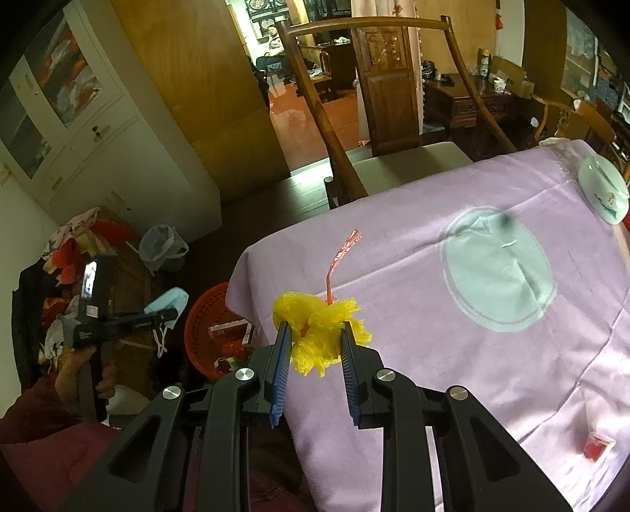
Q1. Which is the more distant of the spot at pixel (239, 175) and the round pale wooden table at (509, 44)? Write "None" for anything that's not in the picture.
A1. None

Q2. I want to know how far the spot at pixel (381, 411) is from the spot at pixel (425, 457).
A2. 2.4 centimetres.

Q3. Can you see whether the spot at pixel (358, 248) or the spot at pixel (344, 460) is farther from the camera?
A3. The spot at pixel (358, 248).

